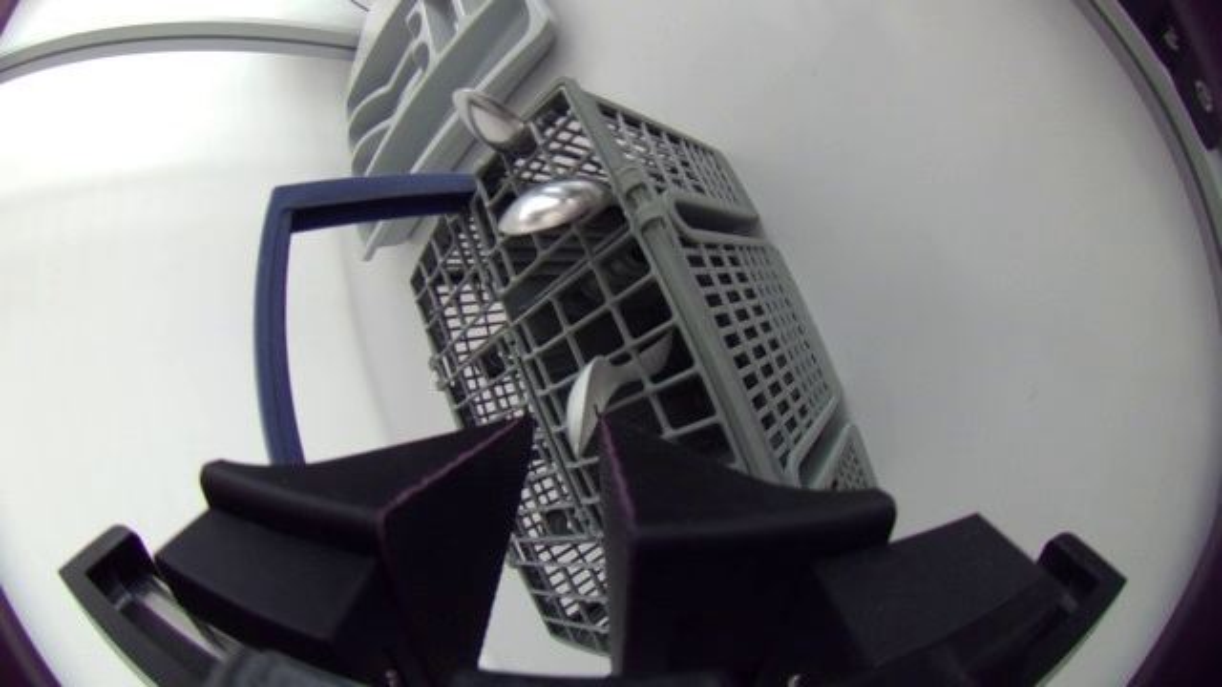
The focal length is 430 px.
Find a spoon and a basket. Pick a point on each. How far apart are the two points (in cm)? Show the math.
Spoon: at (566, 199), depth ≈ 11.7 cm
Basket: at (537, 302), depth ≈ 15.5 cm
Difference in the image plane ≈ 3.1 cm
Depth difference = 15.5 - 11.7 = 3.8 cm
Straight-line distance = sqrt(difference in the image plane^2 + depth difference^2) = sqrt(3.1^2 + 3.8^2) = 4.9 cm
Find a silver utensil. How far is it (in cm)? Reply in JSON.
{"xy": [499, 126], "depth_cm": 14.0}
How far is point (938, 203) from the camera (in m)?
0.148
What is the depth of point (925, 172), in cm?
15.0
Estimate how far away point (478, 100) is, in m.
0.133
